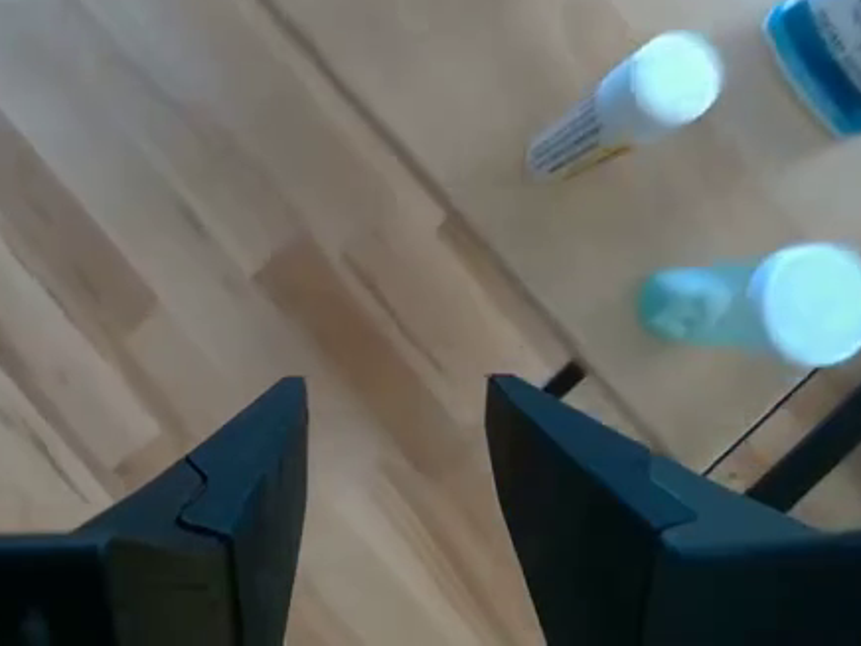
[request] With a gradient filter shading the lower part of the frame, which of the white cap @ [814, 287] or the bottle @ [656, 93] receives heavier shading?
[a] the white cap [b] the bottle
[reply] a
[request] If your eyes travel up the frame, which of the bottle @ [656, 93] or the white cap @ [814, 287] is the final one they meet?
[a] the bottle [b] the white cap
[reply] a
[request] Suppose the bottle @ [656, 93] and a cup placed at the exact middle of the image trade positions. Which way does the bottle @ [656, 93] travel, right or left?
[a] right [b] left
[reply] b
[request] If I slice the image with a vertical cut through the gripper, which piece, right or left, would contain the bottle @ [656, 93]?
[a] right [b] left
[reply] a
